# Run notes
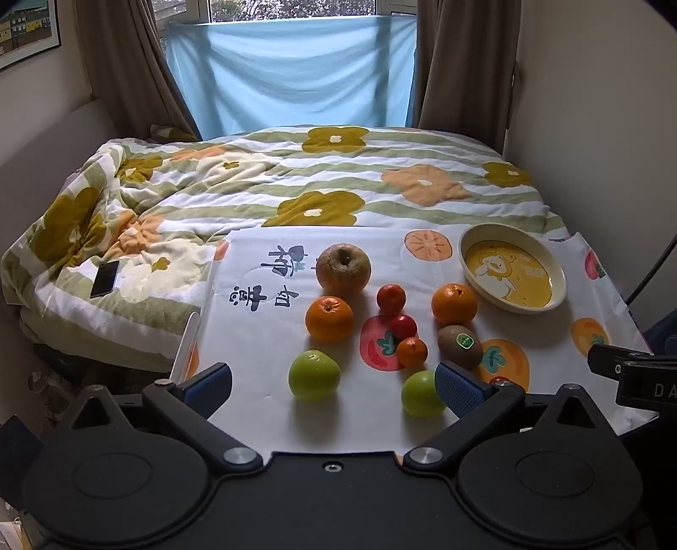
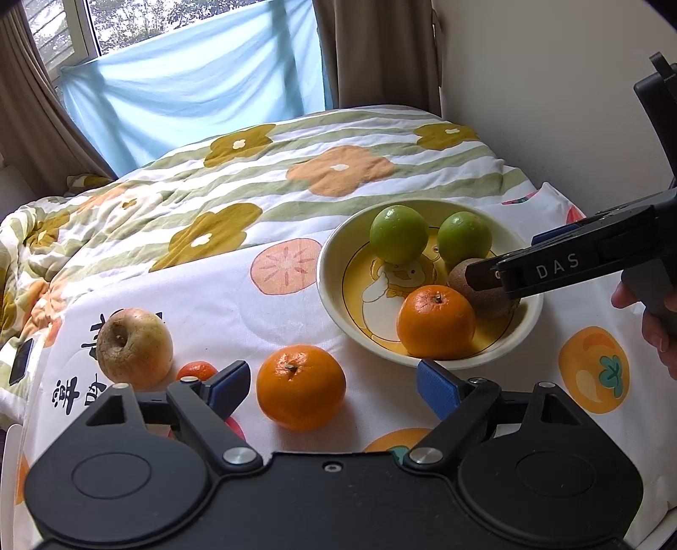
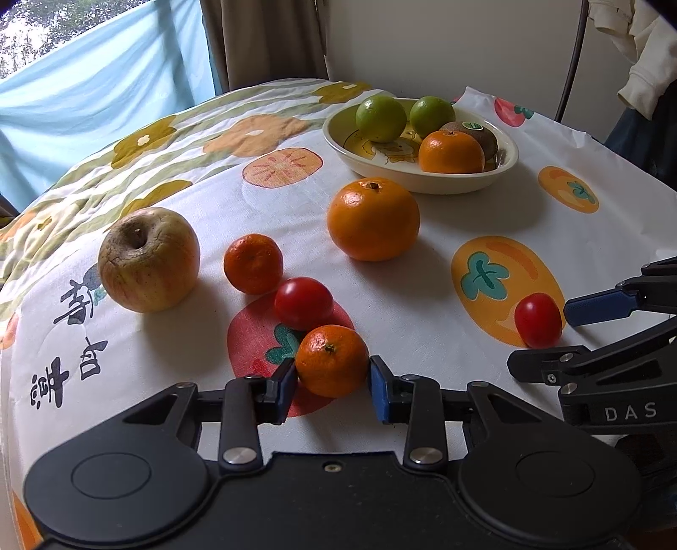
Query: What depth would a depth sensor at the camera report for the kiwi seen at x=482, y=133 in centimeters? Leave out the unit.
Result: 25.6
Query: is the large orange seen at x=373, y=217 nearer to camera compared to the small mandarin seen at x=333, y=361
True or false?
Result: False.
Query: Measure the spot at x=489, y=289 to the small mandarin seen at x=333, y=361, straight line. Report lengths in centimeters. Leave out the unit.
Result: 12.5
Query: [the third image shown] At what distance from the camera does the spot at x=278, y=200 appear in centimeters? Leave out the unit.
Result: 26.9
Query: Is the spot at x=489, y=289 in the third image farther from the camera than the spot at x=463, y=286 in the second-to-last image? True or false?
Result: False.
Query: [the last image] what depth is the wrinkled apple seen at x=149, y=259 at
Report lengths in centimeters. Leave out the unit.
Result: 16.3
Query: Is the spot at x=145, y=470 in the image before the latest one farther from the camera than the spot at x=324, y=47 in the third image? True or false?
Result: False.
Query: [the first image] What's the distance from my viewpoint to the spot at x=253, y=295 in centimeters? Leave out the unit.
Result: 44.3
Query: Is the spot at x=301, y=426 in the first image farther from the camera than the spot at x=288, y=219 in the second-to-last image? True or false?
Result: False.
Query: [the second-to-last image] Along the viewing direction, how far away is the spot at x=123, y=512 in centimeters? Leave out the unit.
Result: 3.7
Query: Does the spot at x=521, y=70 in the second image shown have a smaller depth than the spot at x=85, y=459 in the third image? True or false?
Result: False.
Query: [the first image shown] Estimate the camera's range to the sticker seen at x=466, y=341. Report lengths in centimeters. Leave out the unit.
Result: 34.2
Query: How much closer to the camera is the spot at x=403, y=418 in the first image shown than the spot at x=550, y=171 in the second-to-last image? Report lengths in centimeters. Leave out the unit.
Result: 42.5
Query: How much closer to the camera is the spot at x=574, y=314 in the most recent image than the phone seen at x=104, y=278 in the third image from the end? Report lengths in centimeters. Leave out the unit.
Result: 56.3
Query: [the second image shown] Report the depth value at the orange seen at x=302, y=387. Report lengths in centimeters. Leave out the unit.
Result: 18.9
